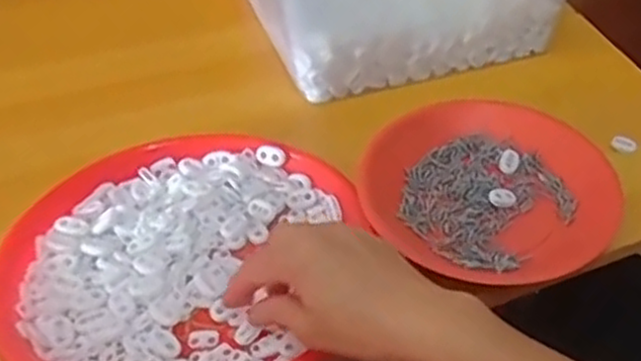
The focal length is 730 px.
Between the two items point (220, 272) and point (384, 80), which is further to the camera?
point (384, 80)

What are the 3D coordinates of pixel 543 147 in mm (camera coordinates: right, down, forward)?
(184, -28, 590)

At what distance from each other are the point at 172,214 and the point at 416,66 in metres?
0.26

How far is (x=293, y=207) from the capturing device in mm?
563

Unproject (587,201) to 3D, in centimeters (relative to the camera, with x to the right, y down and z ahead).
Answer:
(20.3, 1.5, 53.7)

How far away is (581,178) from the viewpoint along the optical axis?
21.85 inches

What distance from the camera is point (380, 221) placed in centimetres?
51.8

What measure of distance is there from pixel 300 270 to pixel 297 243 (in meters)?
0.01

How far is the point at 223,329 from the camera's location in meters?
0.49

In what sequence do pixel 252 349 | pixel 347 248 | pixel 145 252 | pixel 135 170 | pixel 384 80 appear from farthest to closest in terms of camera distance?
pixel 384 80 > pixel 135 170 > pixel 145 252 > pixel 252 349 > pixel 347 248

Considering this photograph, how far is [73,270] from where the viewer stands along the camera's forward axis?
519 millimetres

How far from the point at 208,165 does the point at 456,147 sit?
193mm

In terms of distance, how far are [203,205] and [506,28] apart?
317 millimetres

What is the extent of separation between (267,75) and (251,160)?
16.1cm

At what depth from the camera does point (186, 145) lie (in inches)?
23.68

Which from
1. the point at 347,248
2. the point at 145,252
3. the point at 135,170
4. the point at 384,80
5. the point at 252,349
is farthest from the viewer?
the point at 384,80

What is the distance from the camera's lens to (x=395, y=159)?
571mm

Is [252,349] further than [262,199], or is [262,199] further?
[262,199]

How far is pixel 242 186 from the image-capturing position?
0.57 metres

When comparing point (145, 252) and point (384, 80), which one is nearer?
point (145, 252)

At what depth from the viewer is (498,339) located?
1.199 feet

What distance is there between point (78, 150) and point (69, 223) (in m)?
0.11

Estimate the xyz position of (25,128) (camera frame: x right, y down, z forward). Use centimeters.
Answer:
(-23.5, -4.0, 66.9)
